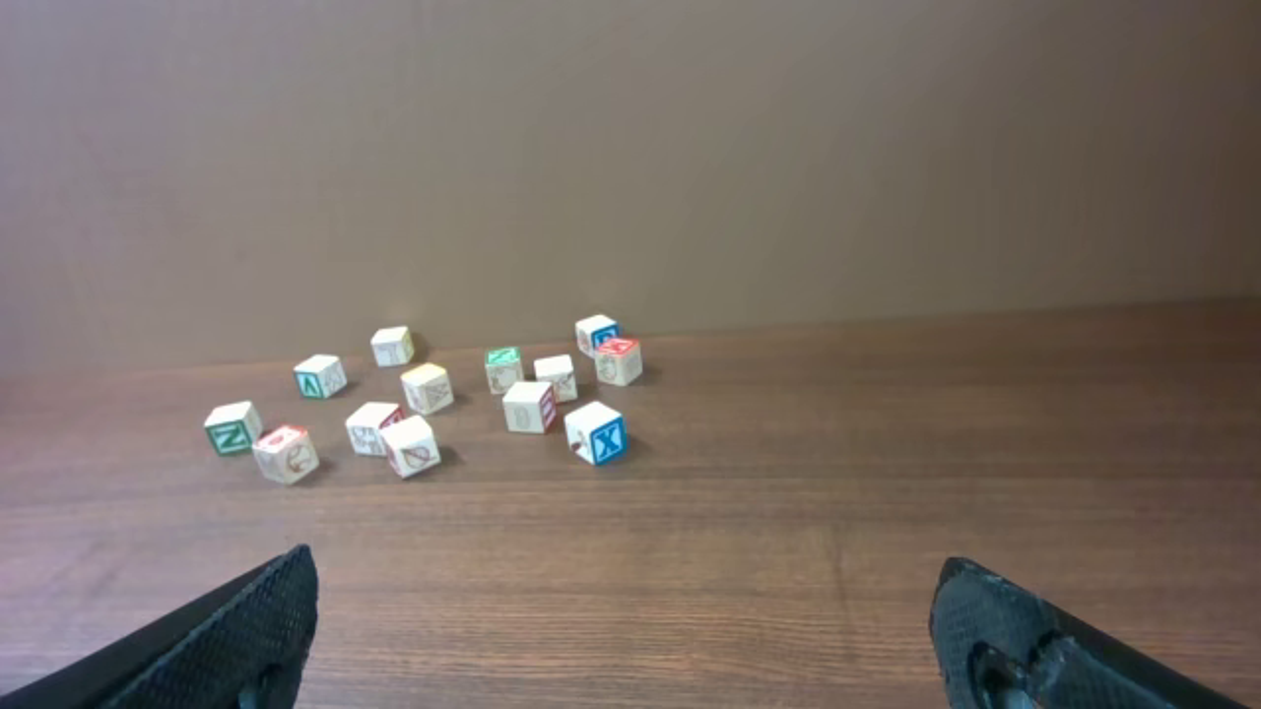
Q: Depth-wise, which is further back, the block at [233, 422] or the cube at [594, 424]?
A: the block
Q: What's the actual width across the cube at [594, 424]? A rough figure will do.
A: about 4 centimetres
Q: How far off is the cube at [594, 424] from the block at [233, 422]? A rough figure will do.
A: about 30 centimetres
